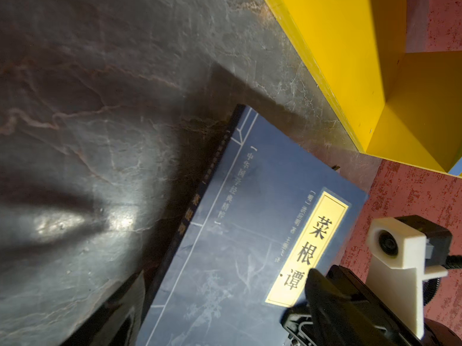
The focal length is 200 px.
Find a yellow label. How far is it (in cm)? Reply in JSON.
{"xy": [328, 212], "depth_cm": 16.1}
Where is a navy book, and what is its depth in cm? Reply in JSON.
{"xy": [269, 218], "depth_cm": 13.5}
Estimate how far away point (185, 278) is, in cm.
11.7
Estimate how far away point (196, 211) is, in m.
0.11
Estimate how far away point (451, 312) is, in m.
0.56
